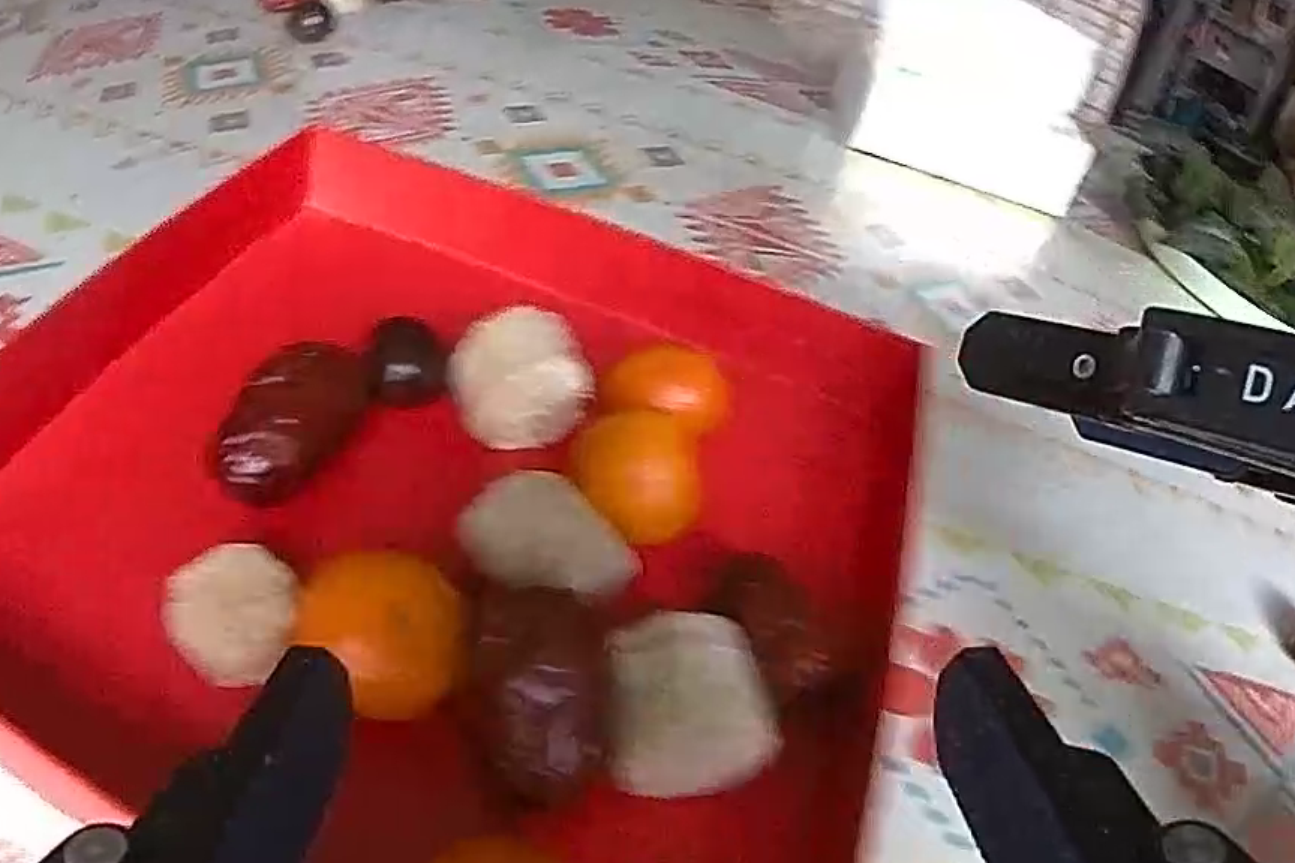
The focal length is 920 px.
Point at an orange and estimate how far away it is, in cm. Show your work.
Pixel: (387, 615)
Endpoints: (326, 561), (446, 695)
Size in the image = sqrt((446 - 326)**2 + (695 - 561)**2) = 180 px
True size ~ 3.7 cm
Depth = focal length * true size / size in the image = 920 * 3.7 / 180 = 18.9 cm
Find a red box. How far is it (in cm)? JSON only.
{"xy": [3, 553], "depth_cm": 18.8}
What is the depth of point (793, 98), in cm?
54.0
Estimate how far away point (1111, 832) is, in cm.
7.4
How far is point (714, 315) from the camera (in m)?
0.309
